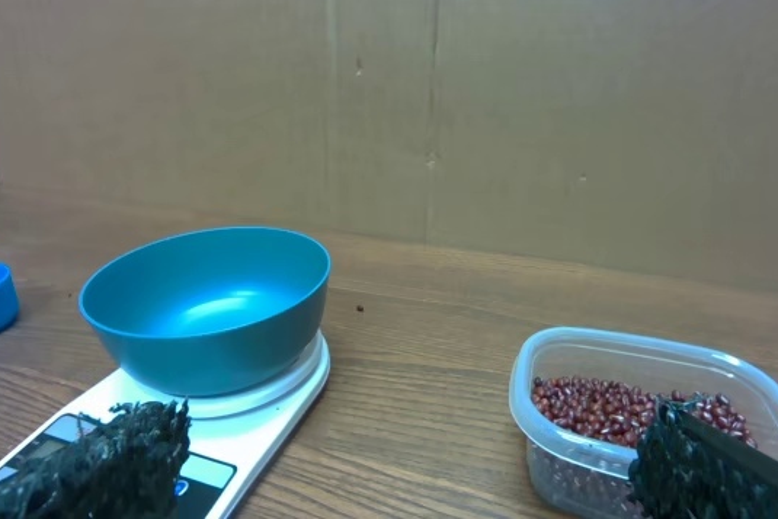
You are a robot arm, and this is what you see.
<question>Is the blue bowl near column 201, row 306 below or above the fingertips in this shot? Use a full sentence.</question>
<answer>The blue bowl near column 201, row 306 appears above the fingertips in the shot.</answer>
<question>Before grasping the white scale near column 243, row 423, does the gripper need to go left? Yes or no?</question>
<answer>yes</answer>
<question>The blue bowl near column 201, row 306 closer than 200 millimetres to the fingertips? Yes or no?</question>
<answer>no</answer>
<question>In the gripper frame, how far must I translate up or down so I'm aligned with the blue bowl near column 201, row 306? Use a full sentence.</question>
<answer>For the arm to point straight at the blue bowl near column 201, row 306, its up/down shift in the gripper's own frame is 133 millimetres down.</answer>
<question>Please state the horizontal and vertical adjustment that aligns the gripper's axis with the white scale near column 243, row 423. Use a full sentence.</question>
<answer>The alignment correction needed for the white scale near column 243, row 423 in the end effector's frame is 118 millimetres left and 160 millimetres down.</answer>
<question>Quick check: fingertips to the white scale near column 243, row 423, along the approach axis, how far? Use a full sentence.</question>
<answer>In the gripper's forward direction, the gap from the tips to the white scale near column 243, row 423 measures 164 millimetres.</answer>
